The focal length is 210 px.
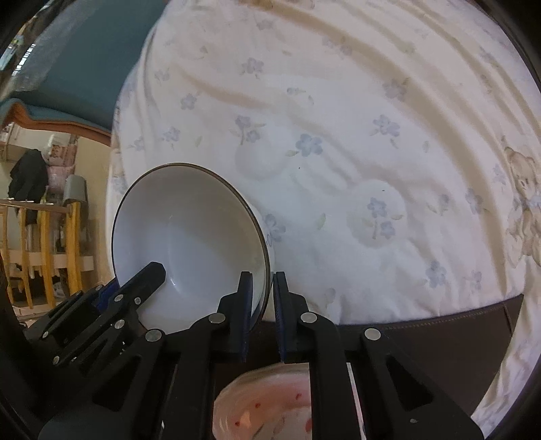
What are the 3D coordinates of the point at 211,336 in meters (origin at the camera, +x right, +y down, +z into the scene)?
(-0.018, 0.041, 0.067)

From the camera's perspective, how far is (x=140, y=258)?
130mm

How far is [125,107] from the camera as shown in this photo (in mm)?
210

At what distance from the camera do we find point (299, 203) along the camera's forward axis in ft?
0.519

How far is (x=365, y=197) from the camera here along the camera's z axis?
144 mm

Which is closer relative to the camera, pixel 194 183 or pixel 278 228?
pixel 194 183

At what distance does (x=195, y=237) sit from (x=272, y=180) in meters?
0.075

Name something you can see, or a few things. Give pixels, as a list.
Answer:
- pink speckled dish [267, 406]

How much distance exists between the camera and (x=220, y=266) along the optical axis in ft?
0.477

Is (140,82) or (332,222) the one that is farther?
(140,82)

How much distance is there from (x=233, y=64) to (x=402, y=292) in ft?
0.885

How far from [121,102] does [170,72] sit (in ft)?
0.308

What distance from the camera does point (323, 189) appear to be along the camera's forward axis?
0.153m

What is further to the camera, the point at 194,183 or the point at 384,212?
the point at 384,212

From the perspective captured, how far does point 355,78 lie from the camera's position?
140mm

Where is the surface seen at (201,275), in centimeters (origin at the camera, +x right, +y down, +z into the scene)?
(-4.5, 3.7, 14.6)

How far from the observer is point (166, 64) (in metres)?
0.194

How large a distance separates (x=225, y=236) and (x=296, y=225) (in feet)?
0.179
